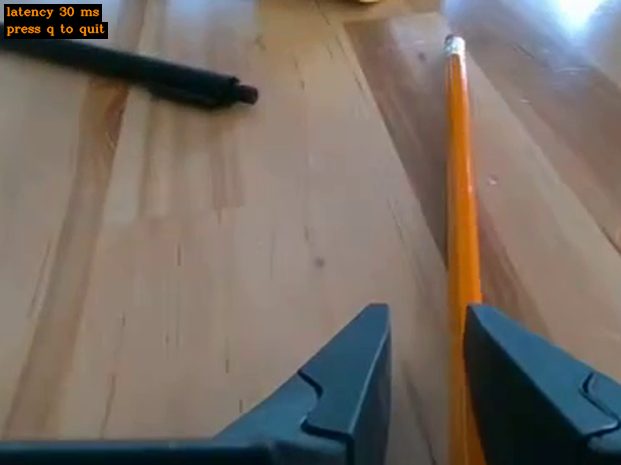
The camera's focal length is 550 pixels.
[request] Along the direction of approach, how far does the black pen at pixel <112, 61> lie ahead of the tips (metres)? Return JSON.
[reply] {"answer_m": 0.090}
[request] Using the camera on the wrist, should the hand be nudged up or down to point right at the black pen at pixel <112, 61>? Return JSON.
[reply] {"answer": "up"}
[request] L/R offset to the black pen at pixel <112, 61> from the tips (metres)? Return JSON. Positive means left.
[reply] {"left_m": 0.100}
